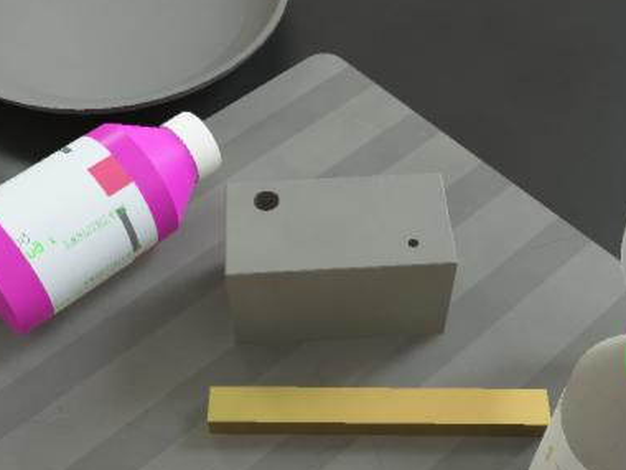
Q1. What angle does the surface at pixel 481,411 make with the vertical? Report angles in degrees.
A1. 90 deg

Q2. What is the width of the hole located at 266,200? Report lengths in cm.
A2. 1 cm

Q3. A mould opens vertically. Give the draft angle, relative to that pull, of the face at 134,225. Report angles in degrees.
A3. 18 deg

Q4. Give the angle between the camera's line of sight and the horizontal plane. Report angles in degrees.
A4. 51 deg

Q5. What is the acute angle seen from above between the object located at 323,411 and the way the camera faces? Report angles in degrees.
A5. 88 deg

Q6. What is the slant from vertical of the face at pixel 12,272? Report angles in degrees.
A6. 41 deg

